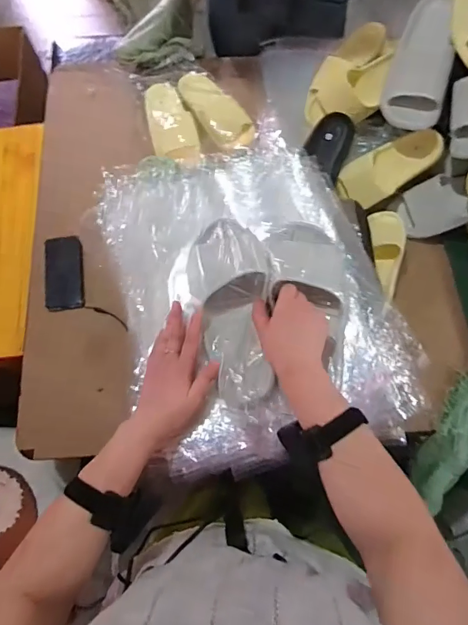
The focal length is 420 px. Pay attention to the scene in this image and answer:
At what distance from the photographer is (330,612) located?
30.0 centimetres

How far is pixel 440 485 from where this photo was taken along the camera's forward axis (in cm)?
83.6

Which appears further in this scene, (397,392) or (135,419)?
(397,392)

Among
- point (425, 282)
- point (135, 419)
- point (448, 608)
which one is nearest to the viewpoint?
point (448, 608)

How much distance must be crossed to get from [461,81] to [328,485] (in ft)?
2.57

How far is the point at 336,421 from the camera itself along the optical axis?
1.540 ft

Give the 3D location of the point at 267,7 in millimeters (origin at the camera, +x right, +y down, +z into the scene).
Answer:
(83, -757, 1046)

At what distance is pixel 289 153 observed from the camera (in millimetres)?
662

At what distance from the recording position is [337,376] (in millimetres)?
560

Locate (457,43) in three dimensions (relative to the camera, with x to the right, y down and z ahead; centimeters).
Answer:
(41.5, -49.9, 78.1)

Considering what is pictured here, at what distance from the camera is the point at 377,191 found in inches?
35.89

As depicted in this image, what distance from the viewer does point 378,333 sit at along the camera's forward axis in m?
0.60

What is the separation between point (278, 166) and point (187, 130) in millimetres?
453

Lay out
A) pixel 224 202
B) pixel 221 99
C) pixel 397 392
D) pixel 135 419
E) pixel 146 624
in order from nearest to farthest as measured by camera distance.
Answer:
pixel 146 624 → pixel 135 419 → pixel 397 392 → pixel 224 202 → pixel 221 99

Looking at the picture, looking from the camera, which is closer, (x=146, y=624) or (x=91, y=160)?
(x=146, y=624)

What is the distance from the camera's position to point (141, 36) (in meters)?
1.10

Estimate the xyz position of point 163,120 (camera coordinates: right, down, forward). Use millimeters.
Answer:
(-164, -444, 974)

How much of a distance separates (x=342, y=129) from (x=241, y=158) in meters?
0.39

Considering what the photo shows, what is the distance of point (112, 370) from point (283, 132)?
674 mm

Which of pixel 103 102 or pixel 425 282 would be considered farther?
pixel 103 102

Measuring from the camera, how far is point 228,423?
548mm

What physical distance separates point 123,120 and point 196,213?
28.43 inches

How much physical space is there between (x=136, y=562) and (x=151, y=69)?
1.15 m
